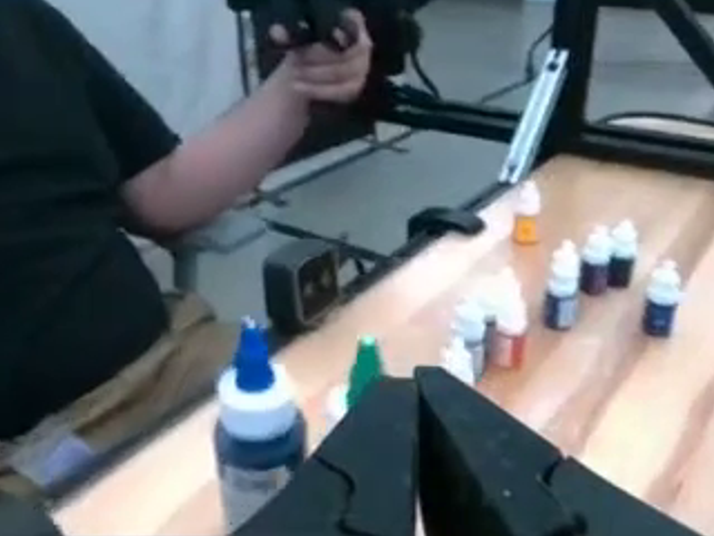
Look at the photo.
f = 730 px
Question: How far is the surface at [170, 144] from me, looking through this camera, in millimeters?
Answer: Somewhere near 911 millimeters.

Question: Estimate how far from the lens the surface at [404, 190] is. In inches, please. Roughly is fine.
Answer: Roughly 113 inches.

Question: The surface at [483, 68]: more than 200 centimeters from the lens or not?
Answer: yes

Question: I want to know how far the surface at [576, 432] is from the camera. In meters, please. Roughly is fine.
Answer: Close to 0.38 meters.

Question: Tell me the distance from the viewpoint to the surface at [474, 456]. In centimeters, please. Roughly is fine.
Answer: Depth: 7 centimeters.

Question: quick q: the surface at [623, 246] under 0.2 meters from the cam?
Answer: no

